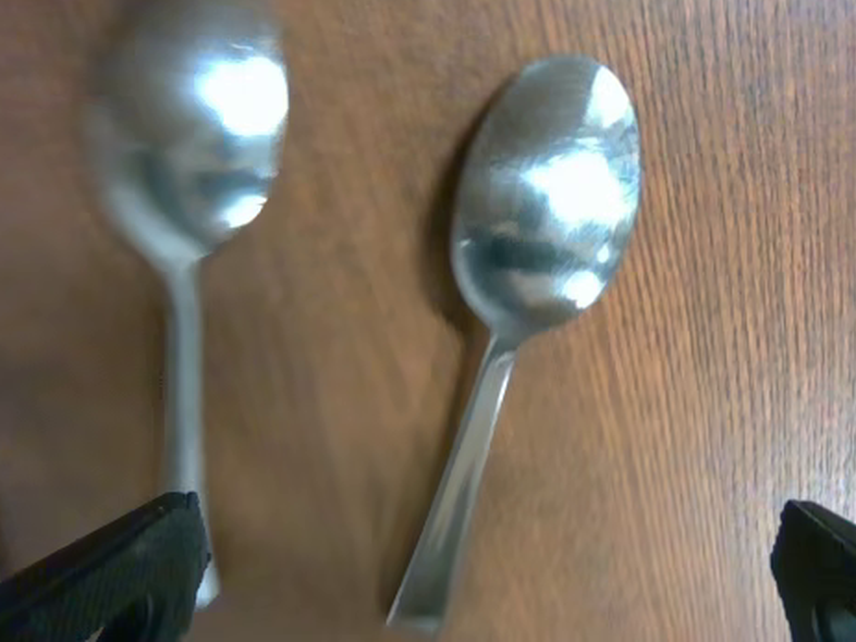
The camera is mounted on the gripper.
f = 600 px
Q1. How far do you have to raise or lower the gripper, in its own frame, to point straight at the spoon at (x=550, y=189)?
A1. 38 mm up.

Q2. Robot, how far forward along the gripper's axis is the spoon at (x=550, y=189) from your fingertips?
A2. Roughly 64 mm.

